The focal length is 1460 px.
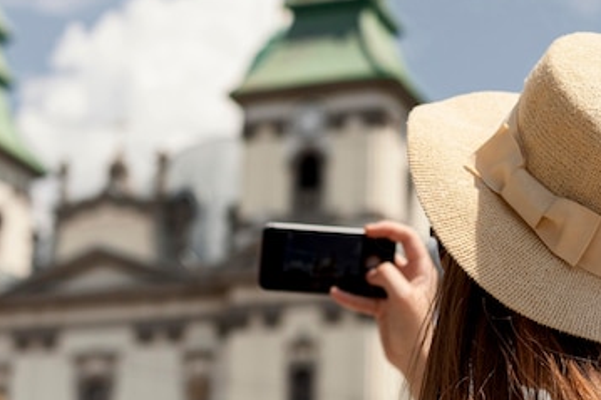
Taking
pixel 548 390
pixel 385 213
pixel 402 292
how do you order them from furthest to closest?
1. pixel 385 213
2. pixel 402 292
3. pixel 548 390

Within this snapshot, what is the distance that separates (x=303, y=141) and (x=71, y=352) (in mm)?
7465

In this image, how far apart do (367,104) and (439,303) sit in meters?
30.5

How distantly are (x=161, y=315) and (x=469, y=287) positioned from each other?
32236mm

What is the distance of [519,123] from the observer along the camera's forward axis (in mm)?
1797

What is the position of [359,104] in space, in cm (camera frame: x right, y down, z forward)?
(130, -211, 3235)

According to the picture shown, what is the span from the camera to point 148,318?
111ft

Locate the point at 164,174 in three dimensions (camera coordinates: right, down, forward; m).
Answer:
(-3.38, -0.62, 36.44)

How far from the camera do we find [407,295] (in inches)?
103

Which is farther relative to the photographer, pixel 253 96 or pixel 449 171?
pixel 253 96

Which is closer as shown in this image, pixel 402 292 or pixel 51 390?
pixel 402 292

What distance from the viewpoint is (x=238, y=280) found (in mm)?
32456

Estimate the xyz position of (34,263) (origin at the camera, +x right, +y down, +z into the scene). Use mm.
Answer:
(-7254, 1736, 39810)

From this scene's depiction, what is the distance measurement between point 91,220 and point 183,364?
462 cm

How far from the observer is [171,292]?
33661 millimetres

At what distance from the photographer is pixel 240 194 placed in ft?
108

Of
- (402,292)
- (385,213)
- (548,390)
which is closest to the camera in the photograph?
(548,390)

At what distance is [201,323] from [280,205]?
3358mm

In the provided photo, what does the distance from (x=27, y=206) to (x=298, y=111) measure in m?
9.47

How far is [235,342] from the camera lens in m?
31.9

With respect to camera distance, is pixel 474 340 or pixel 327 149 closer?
pixel 474 340

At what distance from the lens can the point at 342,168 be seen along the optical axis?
32026 millimetres

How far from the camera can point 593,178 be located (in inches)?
67.0
